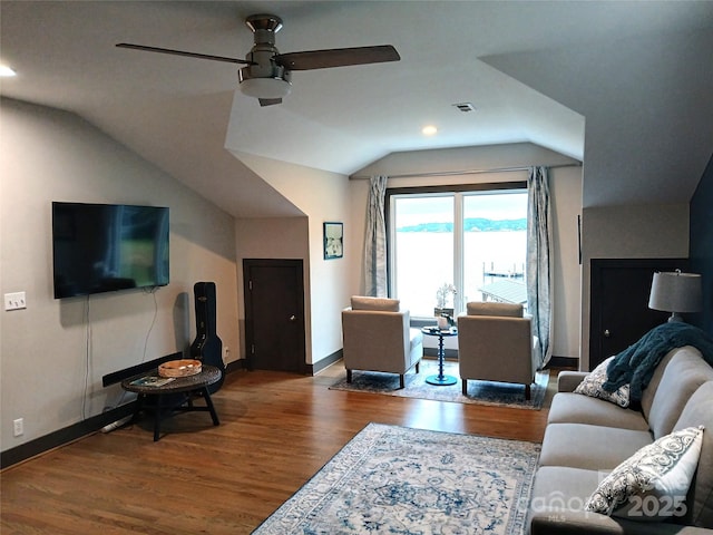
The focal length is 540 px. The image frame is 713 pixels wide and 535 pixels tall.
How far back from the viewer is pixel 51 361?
4.10 metres

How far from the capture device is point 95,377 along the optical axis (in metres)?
4.48

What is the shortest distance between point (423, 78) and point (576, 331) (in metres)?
3.92

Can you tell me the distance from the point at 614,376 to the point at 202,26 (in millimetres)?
3238

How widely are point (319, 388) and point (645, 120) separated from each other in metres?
3.84

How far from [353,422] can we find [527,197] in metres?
3.52

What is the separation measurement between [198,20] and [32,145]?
6.83 ft

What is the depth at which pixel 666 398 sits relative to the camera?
2.84 meters

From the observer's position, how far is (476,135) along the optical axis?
227 inches

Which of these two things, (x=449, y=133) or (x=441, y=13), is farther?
(x=449, y=133)

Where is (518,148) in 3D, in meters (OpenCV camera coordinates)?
(1.91, -1.39, 6.33)

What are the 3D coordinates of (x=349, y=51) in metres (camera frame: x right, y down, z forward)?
(-0.03, -0.95, 2.38)

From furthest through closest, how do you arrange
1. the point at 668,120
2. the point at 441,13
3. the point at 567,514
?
1. the point at 668,120
2. the point at 441,13
3. the point at 567,514

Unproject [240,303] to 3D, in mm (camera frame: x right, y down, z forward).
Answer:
(-1388, 432, 6422)

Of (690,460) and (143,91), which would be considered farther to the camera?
(143,91)

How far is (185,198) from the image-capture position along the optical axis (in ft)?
18.0

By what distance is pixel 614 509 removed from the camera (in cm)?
196

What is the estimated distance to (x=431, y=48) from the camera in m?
3.07

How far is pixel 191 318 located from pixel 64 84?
2.70 m

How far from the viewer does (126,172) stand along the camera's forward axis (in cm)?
476

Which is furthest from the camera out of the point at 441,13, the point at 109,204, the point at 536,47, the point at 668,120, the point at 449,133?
the point at 449,133

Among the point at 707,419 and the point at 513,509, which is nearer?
the point at 707,419

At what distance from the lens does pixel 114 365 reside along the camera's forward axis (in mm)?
4660
